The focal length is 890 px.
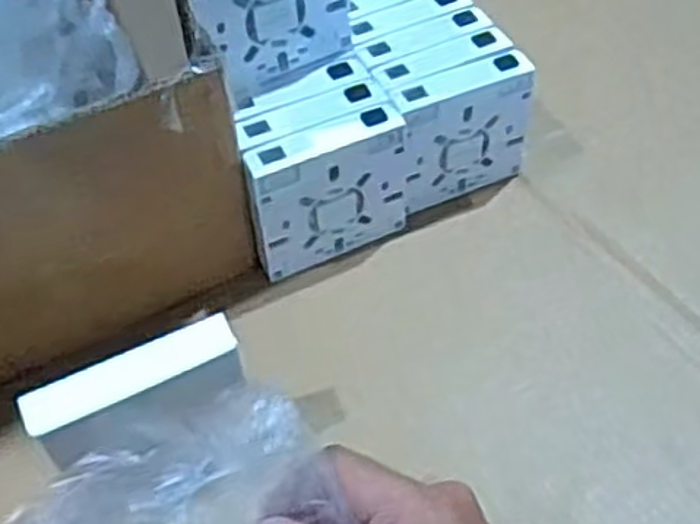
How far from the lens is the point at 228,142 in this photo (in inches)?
16.99

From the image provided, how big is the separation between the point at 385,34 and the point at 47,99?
19.5 centimetres

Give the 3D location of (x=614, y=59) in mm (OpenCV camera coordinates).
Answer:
(194, -150, 626)

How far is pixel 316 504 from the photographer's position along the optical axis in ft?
1.11

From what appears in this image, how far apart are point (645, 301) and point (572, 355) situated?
0.06 meters

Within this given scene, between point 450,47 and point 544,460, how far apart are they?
232 millimetres

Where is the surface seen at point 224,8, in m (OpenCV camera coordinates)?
(-0.061, -0.126, 0.438)

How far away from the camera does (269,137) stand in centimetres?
45.8

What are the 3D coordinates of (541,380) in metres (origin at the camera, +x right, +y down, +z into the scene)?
(0.102, 0.062, 0.466)

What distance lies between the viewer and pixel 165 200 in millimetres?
437

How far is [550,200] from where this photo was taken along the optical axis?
537 millimetres

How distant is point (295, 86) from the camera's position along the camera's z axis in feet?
1.58

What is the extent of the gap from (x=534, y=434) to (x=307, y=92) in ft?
0.71

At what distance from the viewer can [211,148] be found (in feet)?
1.40

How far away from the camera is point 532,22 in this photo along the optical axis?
656mm

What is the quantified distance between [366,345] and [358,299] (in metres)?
0.03

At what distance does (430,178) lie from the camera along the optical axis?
1.693 ft
